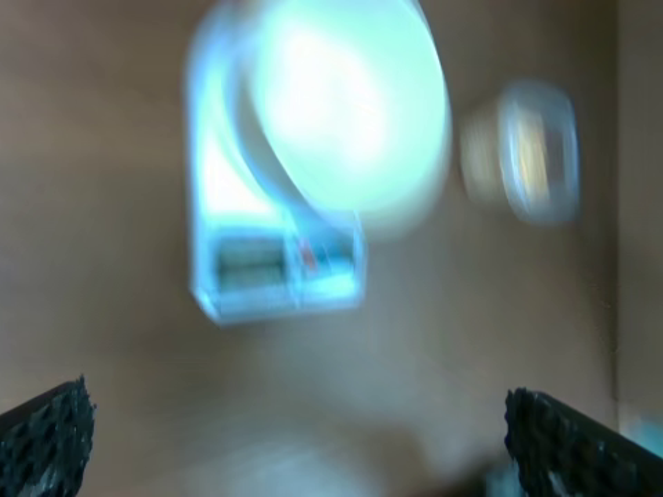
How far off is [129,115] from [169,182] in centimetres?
5.0

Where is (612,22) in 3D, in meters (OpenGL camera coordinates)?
(0.519, 0.418, -0.847)

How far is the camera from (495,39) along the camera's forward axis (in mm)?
577

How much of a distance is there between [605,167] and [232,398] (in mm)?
797

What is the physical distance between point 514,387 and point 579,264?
0.266 meters

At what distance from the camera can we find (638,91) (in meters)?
0.854

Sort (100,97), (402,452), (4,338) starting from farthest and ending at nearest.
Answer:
1. (402,452)
2. (100,97)
3. (4,338)

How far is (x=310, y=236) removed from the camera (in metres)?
0.356

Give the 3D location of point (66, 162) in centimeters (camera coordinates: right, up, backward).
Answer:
(-15.9, 5.2, -26.0)

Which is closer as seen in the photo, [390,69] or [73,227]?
[73,227]

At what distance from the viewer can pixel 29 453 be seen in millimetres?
73

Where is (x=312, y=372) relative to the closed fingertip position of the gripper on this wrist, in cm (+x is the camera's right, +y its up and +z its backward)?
(-1.1, -7.3, -29.2)

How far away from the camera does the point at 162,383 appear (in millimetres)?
300

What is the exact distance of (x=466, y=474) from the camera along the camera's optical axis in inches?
21.48

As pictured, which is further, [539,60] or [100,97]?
[539,60]

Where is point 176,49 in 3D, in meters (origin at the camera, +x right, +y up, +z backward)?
(-0.108, 0.138, -0.304)

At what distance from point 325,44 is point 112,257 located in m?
0.210

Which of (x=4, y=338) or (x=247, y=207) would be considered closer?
(x=4, y=338)

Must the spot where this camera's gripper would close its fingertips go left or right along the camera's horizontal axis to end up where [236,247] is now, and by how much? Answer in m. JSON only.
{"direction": "left", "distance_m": 0.062}

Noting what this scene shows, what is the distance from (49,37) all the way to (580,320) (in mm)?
809

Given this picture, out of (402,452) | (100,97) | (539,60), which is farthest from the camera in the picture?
(539,60)

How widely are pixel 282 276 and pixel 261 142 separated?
12.6 centimetres

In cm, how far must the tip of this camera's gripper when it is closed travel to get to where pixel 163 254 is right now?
23.4

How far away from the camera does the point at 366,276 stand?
42.9 centimetres

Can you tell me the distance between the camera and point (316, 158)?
325 millimetres

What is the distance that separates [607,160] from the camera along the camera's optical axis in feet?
2.735

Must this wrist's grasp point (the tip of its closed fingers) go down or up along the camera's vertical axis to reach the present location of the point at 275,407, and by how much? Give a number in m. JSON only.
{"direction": "down", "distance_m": 0.096}
